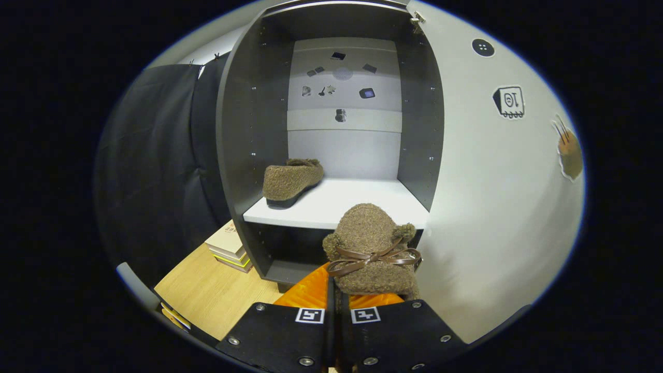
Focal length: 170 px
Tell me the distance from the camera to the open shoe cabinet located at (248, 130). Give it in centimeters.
26.9 cm
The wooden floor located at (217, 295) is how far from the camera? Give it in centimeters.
31.1 cm
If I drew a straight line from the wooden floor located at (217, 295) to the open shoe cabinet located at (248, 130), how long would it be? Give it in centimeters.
51.4 cm
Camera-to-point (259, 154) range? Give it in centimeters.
31.9 cm
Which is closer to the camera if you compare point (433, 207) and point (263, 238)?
point (433, 207)
